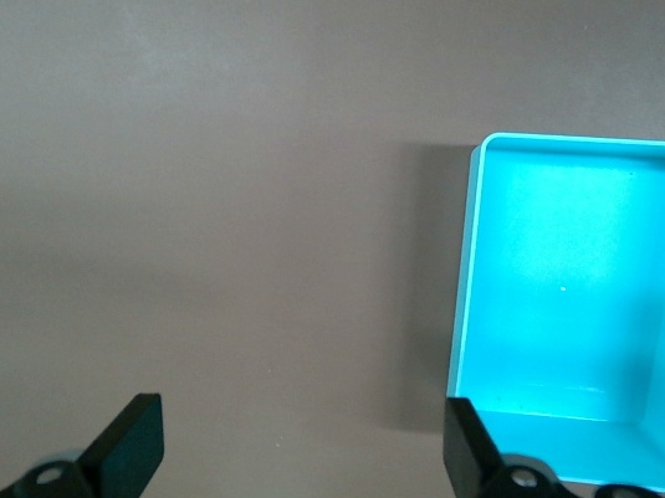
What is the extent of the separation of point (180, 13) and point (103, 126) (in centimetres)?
15.3

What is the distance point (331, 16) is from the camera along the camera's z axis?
491mm

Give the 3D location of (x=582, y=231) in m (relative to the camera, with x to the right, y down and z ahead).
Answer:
(0.266, -0.019, 0.505)

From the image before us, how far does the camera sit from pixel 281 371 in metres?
0.575

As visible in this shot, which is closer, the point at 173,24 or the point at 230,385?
the point at 173,24

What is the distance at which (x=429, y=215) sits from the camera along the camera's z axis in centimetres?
52.0

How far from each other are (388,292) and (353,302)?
4.1cm

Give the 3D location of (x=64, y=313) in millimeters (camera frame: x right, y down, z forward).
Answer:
(-328, 79, 592)

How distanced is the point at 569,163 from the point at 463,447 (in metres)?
0.449

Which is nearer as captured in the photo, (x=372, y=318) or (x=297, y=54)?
(x=297, y=54)

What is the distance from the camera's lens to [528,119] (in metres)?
0.489

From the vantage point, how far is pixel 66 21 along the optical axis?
52.2 cm

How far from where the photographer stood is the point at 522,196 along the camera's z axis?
506 mm

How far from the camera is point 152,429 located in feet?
0.478

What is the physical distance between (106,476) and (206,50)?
48.4 centimetres

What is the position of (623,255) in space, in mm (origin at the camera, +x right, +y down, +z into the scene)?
(310, 7, 505)

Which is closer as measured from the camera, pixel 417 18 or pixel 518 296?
pixel 417 18

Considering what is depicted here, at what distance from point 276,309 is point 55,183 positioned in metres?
0.298

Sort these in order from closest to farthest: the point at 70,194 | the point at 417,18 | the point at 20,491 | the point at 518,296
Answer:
the point at 20,491 < the point at 417,18 < the point at 518,296 < the point at 70,194

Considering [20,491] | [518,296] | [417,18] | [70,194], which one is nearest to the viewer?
[20,491]

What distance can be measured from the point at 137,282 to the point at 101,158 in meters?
0.149

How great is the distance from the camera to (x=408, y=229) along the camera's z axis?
0.525m

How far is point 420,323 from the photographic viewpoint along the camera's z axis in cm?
54.5
